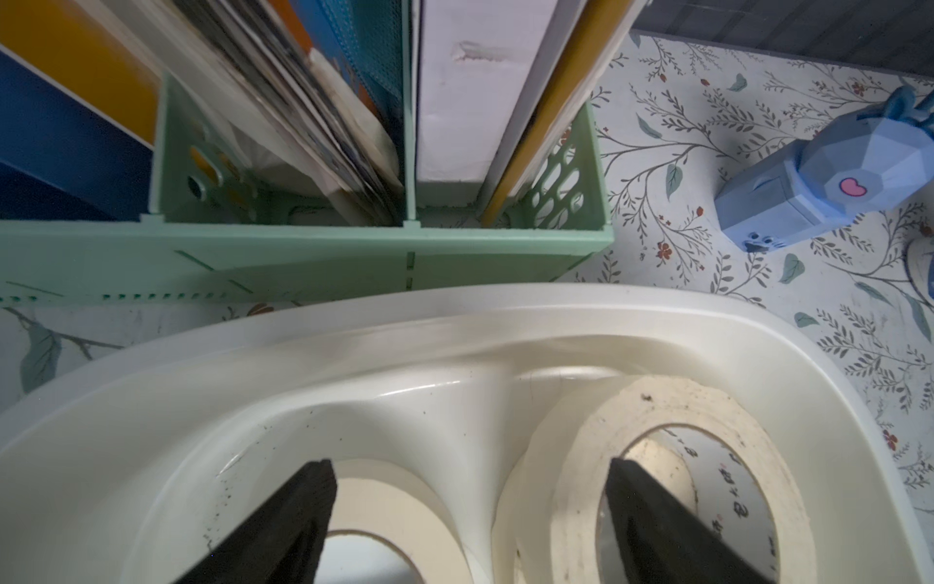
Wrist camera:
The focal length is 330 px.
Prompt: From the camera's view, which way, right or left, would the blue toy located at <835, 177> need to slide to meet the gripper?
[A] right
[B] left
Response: B

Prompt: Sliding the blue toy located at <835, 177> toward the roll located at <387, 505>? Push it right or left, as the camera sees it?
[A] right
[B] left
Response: B

